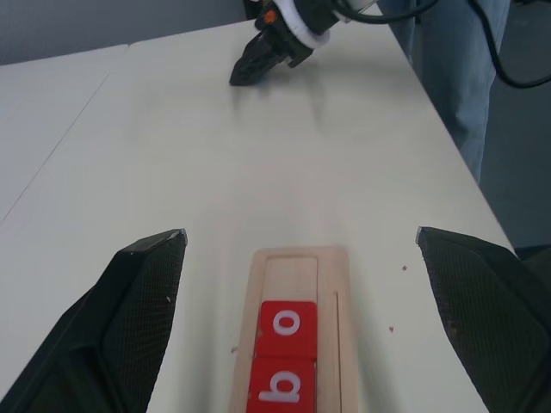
1. Find the distance between the wooden tray at (297, 285) and the camera. [inches]
7.3 in
2. Quick one: the letter blocks at (287, 329) or pixel (433, 125), which is farther out from the camera?
Pixel (433, 125)
3. Looking at this photo, would you say pixel (387, 33) is nearer to the camera than pixel (312, 375)? Yes or no?
No
